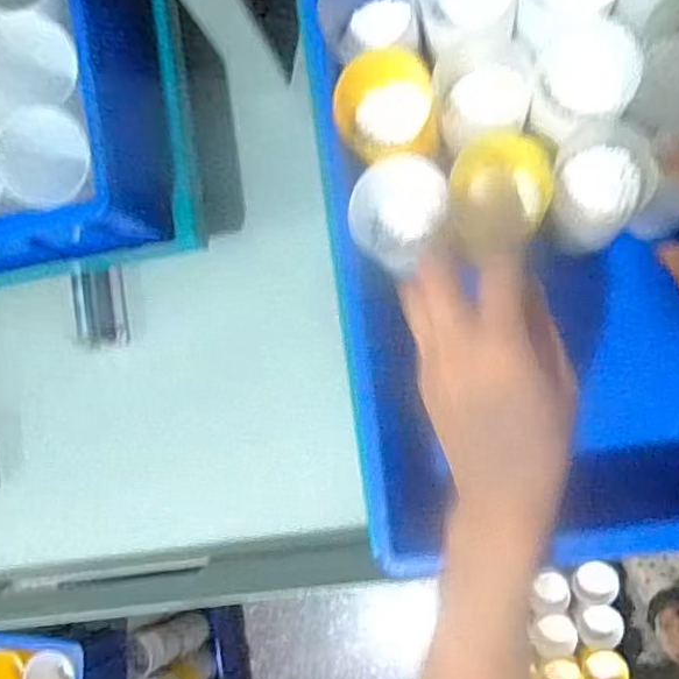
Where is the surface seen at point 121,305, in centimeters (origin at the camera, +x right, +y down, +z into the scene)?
(-19.3, -2.2, 63.1)

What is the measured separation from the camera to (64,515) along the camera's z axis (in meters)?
0.621

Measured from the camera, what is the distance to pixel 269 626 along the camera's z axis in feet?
3.581

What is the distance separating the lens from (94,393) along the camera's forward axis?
2.055 ft

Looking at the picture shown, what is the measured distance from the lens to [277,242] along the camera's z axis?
657mm

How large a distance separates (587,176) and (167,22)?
0.367 meters

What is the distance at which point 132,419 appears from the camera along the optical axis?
634 millimetres

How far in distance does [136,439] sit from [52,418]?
0.077m

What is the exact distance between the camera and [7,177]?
0.497 m

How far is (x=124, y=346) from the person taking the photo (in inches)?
24.84

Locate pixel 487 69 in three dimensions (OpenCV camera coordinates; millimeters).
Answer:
(102, -174, 461)

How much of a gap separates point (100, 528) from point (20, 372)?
0.532 feet

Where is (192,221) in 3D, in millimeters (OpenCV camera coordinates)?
(-112, -85, 553)

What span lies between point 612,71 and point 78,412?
20.38 inches

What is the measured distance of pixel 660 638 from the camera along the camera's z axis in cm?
93.7

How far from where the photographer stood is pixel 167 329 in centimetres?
64.6
